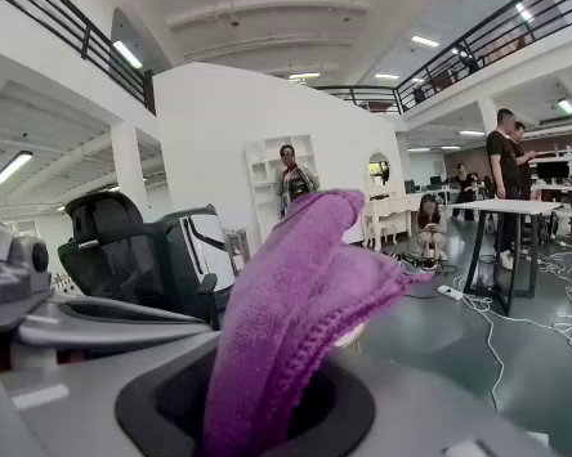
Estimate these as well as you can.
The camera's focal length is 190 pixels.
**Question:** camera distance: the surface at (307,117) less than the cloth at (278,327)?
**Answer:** no

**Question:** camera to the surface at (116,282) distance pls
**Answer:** About 0.58 meters.

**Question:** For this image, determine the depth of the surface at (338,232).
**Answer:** 0.07 meters.

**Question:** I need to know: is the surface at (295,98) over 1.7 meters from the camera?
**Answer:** yes

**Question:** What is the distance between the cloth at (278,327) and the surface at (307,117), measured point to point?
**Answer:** 3.30 meters or so.

